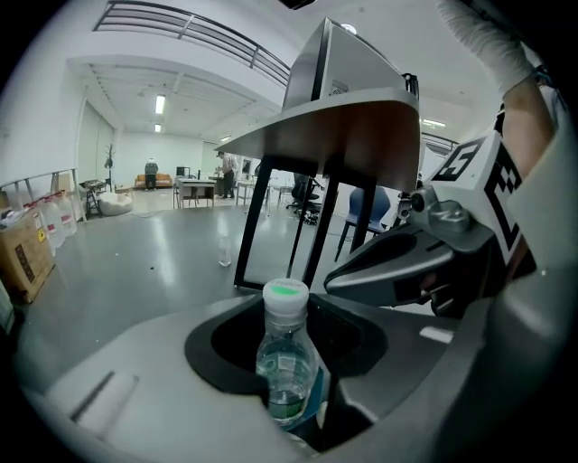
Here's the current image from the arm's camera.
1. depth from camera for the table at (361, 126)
Estimated at 13.8 centimeters.
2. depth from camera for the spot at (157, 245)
Estimated at 97.9 centimeters.
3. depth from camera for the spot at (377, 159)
Estimated at 24.0 centimeters.
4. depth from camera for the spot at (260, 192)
Estimated at 57.2 centimeters.
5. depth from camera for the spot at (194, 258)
Estimated at 95.6 centimeters.
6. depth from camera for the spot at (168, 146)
Estimated at 438.9 centimeters.
